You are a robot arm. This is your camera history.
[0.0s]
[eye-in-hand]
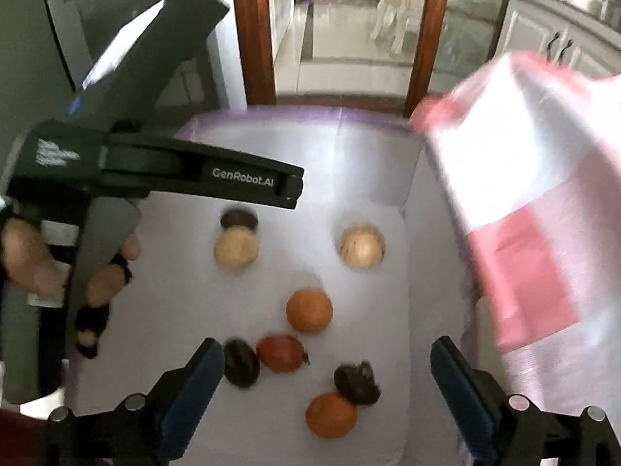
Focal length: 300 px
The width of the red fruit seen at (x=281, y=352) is four centimetres.
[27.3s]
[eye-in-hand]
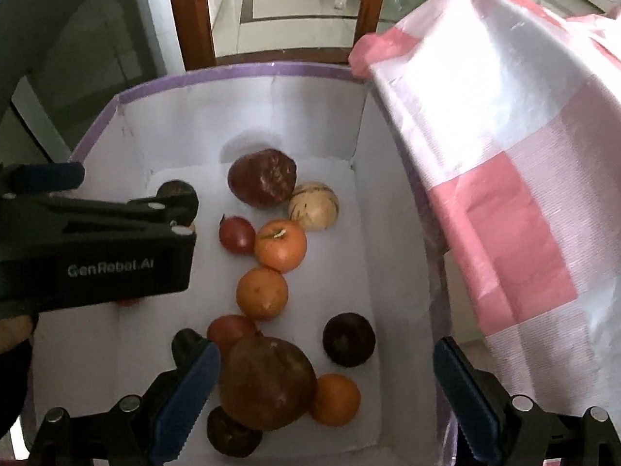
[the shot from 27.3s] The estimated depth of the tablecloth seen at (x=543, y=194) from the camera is eight centimetres.
